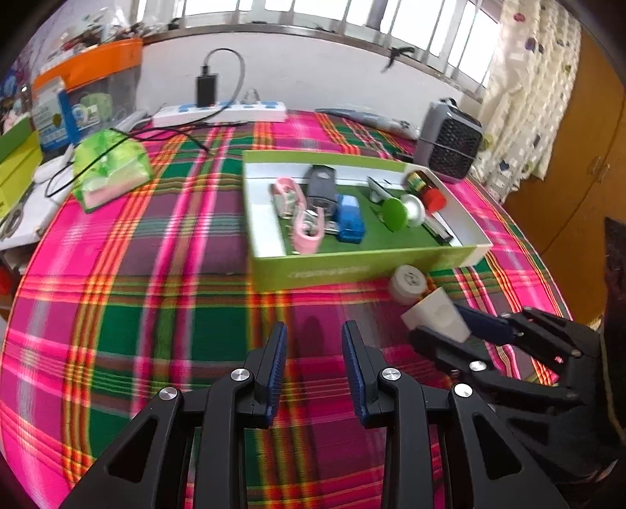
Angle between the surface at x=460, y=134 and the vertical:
5°
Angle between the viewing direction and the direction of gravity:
43°
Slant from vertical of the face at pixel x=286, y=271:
1°
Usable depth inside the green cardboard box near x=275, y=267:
3.4 centimeters
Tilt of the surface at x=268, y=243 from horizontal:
2°
